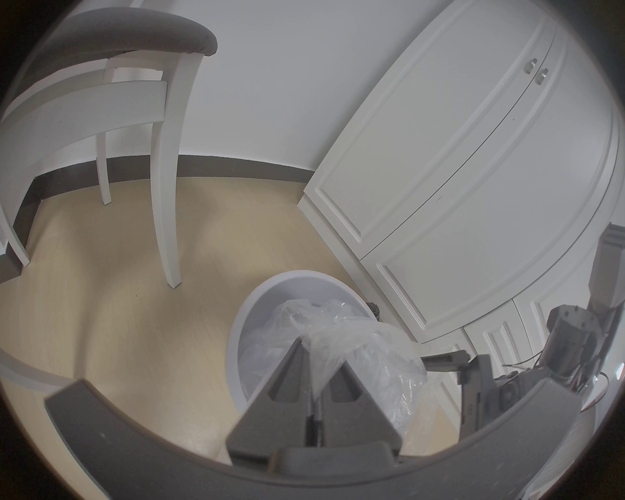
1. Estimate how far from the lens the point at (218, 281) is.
0.390 meters.
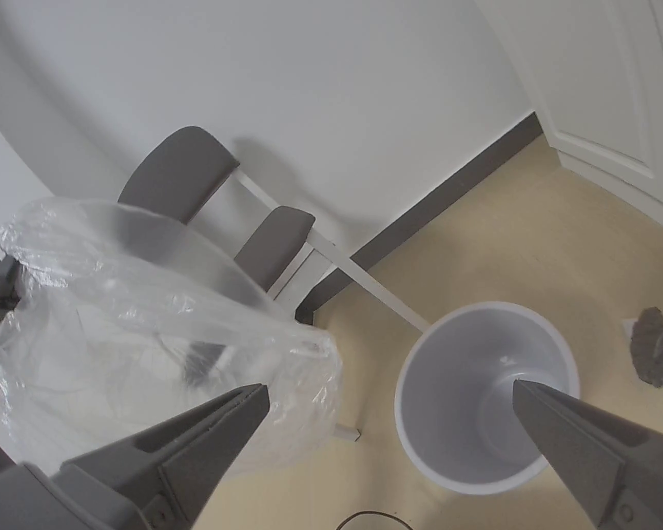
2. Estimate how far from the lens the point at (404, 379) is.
0.341 meters.
